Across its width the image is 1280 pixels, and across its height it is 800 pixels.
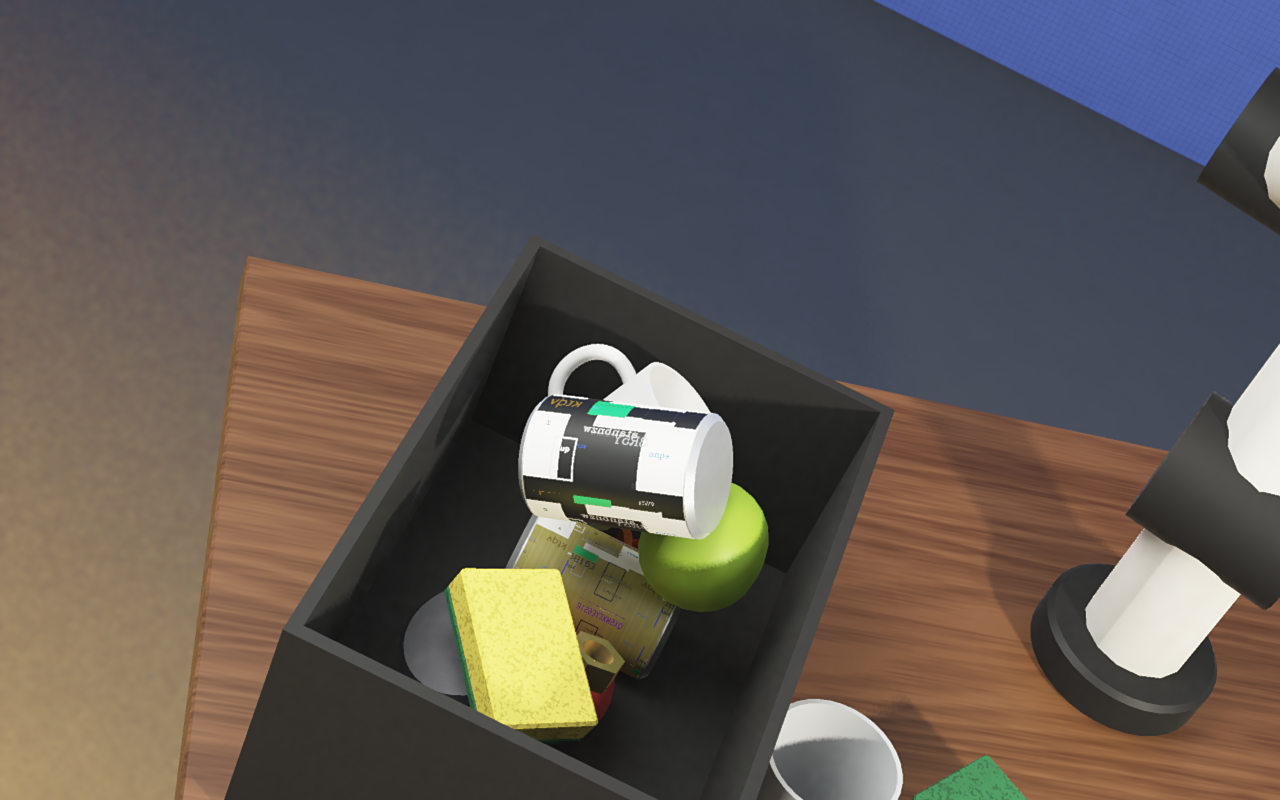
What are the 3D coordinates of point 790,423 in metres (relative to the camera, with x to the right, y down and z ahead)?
(0.099, 0.015, 1.404)

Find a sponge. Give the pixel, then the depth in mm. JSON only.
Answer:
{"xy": [521, 652], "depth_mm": 1213}

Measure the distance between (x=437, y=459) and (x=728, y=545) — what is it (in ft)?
0.725

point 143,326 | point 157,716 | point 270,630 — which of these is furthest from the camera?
point 143,326

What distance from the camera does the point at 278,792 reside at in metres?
1.187

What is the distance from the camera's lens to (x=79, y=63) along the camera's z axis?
288.8 cm

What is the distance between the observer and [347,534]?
1159 millimetres

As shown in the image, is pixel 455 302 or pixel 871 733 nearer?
pixel 871 733

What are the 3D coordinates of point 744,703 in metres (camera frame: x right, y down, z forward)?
(0.065, 0.190, 1.338)

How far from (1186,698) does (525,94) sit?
1888 mm

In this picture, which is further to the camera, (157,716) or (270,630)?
(157,716)

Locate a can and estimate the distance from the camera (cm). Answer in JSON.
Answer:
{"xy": [626, 466], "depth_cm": 122.6}

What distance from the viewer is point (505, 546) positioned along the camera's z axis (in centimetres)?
141.9

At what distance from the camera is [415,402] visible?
58.59 inches

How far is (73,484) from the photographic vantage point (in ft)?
7.843

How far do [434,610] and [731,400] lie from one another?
25.7 centimetres

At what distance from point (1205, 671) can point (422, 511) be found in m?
0.562

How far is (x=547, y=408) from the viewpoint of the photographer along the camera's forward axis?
1260 mm

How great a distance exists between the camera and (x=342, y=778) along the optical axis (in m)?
1.162
